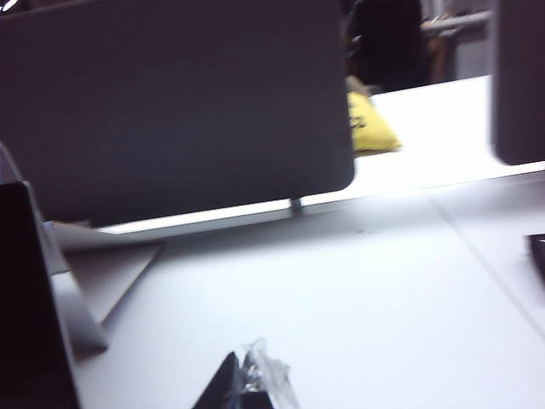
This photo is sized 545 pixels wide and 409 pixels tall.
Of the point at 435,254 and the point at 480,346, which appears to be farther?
the point at 435,254

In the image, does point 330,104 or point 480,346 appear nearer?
point 480,346

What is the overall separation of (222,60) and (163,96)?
9.9cm

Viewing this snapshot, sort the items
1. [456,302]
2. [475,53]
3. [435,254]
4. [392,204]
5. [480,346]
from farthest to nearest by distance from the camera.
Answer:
[475,53] → [392,204] → [435,254] → [456,302] → [480,346]

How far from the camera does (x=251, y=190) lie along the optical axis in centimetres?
61.4

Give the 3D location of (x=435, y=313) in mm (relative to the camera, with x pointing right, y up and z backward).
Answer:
(153, -107, -377)

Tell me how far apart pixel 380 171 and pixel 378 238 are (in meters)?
0.231

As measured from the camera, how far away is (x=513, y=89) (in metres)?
0.554

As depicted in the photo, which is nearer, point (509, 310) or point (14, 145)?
point (509, 310)

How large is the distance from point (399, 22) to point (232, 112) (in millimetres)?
3008

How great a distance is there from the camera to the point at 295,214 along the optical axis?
620 millimetres

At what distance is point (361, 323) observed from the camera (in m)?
0.382

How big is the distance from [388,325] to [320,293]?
8.5 centimetres

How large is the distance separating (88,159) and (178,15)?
0.824ft

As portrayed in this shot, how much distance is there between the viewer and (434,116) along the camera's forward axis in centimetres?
97.0

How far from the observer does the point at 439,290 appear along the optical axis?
1.329 feet

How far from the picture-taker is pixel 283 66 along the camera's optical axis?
21.27 inches

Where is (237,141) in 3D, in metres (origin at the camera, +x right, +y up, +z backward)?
(-0.060, 0.094, -0.581)

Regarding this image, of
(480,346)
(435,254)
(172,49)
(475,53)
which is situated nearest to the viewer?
(480,346)

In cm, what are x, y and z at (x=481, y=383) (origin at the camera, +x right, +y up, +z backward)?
(15.9, -14.0, -30.3)

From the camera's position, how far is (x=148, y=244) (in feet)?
1.953

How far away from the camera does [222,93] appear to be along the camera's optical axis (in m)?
0.554

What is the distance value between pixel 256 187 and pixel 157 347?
28.8cm
